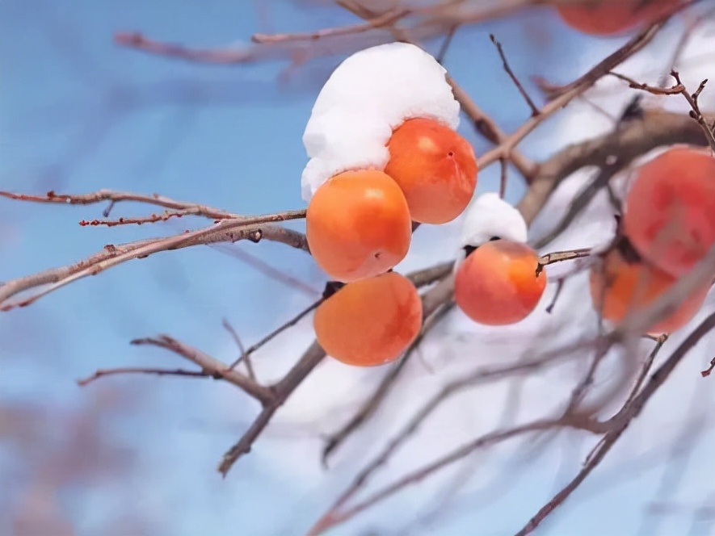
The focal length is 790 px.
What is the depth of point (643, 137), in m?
0.523
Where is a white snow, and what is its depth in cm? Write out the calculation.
Location: (372, 109)
Opposite edges: (302, 172), (435, 59)
Span in the image = sqrt((435 - 302)**2 + (172 - 59)**2) = 175 px
Real span ~ 9.5 cm
Distance = focal length * real span / span in the image = 790 * 9.5 / 175 = 42.9 cm
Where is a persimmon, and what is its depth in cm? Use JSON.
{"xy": [682, 208], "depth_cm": 35.9}
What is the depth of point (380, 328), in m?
0.460
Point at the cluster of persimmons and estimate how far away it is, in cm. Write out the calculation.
Location: (384, 238)
Opposite edges: (336, 357), (431, 119)
Span in the image = sqrt((431 - 336)**2 + (357 - 119)**2) = 256 px
Real span ~ 13.6 cm
Distance = focal length * real span / span in the image = 790 * 13.6 / 256 = 42.0 cm
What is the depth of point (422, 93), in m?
0.440
